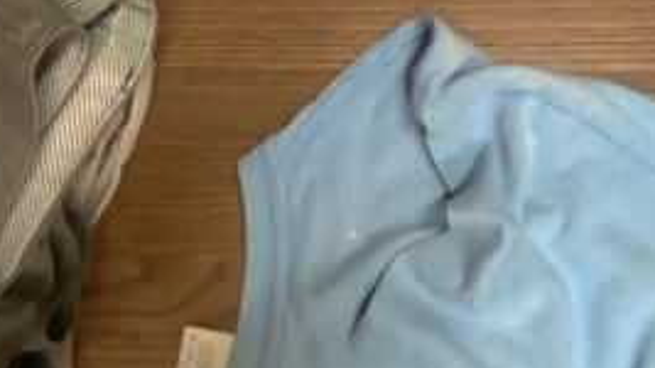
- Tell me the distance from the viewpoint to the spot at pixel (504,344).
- 35.9 cm
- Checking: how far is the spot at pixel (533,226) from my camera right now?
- 35.8 cm
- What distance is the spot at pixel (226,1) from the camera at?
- 37.5 cm
